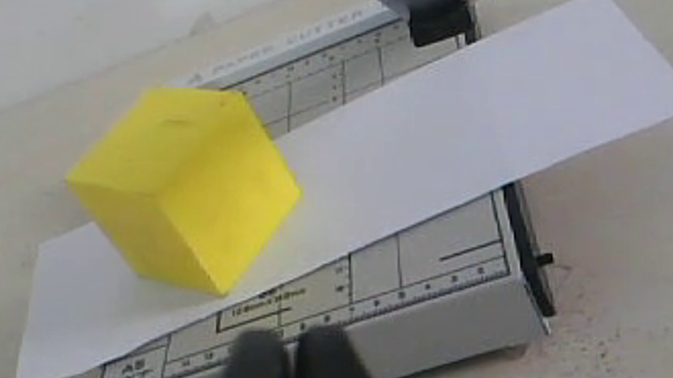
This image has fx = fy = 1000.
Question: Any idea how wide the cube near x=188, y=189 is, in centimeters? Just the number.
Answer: 8.3

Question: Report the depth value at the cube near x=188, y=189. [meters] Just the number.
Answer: 0.393

